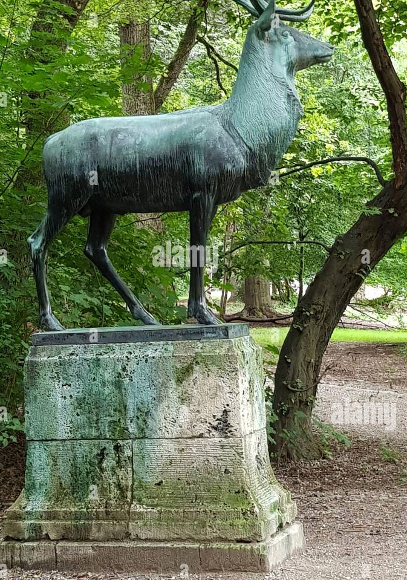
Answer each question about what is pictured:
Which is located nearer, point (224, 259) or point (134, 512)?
point (134, 512)

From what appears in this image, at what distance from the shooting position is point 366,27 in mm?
8866

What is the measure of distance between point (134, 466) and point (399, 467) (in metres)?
5.07

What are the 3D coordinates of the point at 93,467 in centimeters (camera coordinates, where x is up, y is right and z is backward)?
(-108, -67, -534)

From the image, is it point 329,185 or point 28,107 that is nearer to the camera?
point 28,107

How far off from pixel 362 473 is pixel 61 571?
472 cm

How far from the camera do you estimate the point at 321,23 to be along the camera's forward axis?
40.7 ft

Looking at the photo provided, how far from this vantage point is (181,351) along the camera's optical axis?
5266 mm

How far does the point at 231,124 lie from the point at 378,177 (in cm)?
437

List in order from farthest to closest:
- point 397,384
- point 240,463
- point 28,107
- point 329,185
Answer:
point 397,384 → point 329,185 → point 28,107 → point 240,463

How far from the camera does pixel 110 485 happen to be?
5.31 metres

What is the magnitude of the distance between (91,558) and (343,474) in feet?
14.7

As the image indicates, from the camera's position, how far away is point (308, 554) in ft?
18.7

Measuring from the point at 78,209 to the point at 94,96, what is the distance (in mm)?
2075

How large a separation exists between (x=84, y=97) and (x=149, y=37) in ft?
21.1

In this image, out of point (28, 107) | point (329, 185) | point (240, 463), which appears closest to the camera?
point (240, 463)

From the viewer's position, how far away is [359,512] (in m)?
7.26

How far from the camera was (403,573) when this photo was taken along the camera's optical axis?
17.2 ft

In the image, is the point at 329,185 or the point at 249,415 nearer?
the point at 249,415

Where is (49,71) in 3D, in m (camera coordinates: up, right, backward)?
(1.92, -1.35, -7.67)

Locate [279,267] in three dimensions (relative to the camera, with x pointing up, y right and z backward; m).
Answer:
(0.28, 0.97, -11.15)

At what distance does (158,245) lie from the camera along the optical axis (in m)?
8.61

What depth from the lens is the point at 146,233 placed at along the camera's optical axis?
337 inches
